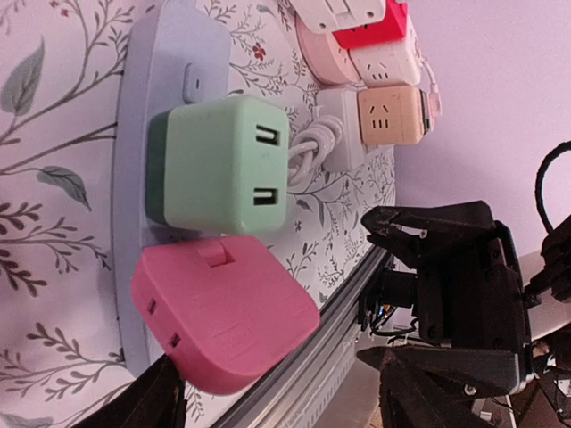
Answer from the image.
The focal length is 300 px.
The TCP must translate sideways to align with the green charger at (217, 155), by two centimetres left.
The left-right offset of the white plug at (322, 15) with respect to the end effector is three centimetres right.
